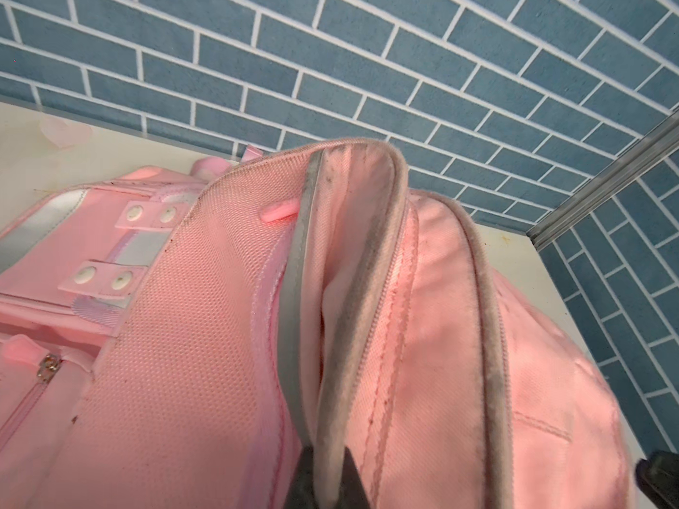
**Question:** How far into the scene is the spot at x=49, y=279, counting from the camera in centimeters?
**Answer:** 26.3

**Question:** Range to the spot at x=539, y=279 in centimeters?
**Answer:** 61.5

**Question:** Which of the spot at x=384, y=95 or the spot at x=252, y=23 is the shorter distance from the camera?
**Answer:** spot at x=252, y=23

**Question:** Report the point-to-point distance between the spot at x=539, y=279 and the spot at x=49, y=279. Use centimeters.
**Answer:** 70.8

